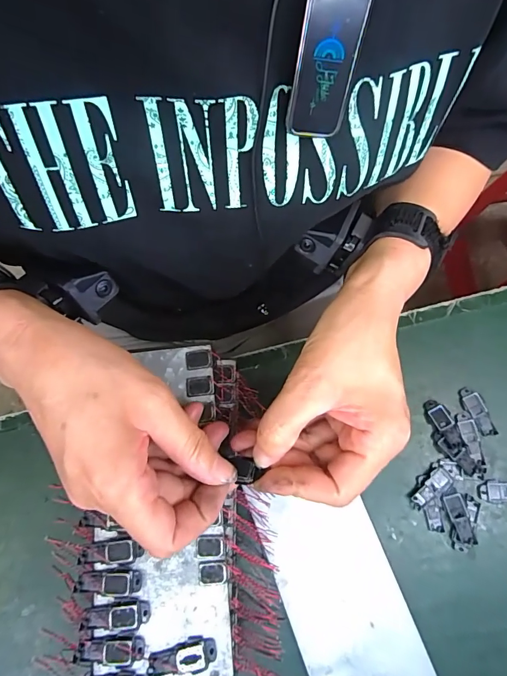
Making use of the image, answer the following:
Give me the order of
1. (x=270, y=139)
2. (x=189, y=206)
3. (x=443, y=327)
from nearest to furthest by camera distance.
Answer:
(x=270, y=139)
(x=189, y=206)
(x=443, y=327)

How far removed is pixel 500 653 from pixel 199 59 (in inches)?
15.62

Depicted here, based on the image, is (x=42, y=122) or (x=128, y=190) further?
(x=128, y=190)

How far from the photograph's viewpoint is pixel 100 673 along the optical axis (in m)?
0.232

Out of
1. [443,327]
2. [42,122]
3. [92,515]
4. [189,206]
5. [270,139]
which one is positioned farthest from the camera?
[443,327]

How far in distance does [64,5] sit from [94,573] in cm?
28.3

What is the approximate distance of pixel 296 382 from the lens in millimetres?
211

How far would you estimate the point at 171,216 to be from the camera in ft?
0.763

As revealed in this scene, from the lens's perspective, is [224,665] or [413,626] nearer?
[224,665]

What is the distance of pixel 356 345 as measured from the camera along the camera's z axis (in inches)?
8.39

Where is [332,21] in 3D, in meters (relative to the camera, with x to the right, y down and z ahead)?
(0.032, -0.128, 0.164)

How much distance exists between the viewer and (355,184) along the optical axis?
23.3cm

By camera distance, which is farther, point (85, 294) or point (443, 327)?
point (443, 327)

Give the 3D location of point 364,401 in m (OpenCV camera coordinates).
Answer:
(0.057, 0.033, 0.208)

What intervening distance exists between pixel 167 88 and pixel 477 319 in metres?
0.291

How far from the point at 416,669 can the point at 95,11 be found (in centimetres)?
40.3

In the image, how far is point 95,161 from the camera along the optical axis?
19.7 centimetres

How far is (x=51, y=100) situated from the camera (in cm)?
17.5

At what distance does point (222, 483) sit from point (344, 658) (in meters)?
0.172

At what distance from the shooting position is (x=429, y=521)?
302 mm

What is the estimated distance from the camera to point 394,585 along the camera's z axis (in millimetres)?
288

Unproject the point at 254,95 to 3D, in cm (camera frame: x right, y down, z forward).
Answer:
(0.0, -11.1, 18.5)

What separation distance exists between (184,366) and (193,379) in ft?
0.036
